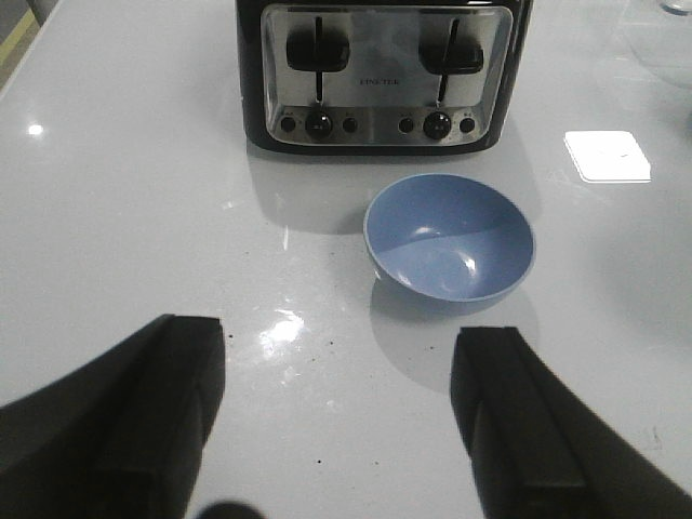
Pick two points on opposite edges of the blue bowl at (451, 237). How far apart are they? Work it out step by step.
True size ≈ 13.2 cm
Edges: (367, 211), (530, 265)
Apparent size = √((530 − 367)² + (265 − 211)²) = 172 px
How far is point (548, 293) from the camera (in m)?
0.45
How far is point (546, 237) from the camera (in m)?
0.49
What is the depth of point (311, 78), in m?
0.48
